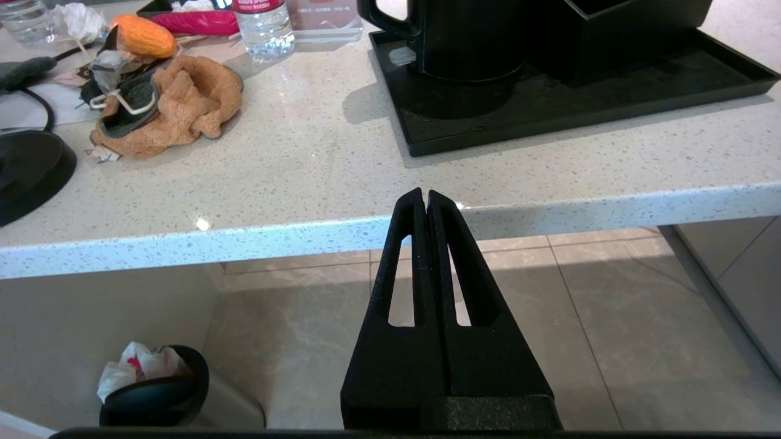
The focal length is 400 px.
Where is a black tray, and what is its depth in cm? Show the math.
Location: (456, 116)
Edge pixels: (390, 94), (763, 93)
Span in the image = √((763 − 390)² + (94 − 93)²) = 373 px
Physical span ≈ 35.8 cm
Depth = focal length × physical span ÷ span in the image = 400 × 35.8 ÷ 373 = 38.4 cm
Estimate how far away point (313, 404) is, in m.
1.072
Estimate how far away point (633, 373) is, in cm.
103.0
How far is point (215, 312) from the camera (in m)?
1.274
